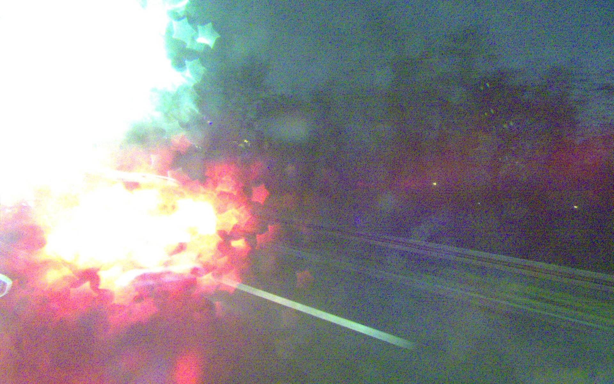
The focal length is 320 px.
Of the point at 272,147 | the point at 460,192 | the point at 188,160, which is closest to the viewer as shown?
the point at 460,192

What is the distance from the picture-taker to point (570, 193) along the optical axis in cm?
1482

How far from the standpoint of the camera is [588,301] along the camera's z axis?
6814 millimetres

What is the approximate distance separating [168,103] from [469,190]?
1376 centimetres

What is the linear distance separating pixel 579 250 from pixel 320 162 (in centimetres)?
1496

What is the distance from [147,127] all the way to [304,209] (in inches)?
387

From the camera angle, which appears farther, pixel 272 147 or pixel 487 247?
pixel 272 147

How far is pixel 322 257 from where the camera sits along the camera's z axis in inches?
322

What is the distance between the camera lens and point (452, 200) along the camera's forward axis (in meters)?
12.4

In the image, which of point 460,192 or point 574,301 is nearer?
point 574,301

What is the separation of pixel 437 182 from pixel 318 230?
29.7ft

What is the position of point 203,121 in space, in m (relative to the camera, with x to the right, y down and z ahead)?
(-4.27, -3.09, 12.86)

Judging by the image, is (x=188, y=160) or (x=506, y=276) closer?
(x=506, y=276)

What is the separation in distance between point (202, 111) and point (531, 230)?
50.2 feet

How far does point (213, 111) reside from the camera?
13101mm

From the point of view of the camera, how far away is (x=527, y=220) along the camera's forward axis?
12.8 meters

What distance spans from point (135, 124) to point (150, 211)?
13.9m

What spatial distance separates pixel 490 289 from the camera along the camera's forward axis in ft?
22.1

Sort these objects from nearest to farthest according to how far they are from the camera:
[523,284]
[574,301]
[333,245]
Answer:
[574,301]
[523,284]
[333,245]

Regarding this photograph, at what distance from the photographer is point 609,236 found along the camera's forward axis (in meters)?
12.5

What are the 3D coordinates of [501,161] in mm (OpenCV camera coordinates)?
(9309, -1817, 15227)

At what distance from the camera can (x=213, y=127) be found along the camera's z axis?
1328cm

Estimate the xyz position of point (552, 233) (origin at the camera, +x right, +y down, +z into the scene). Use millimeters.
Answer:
(10447, 1356, 13534)
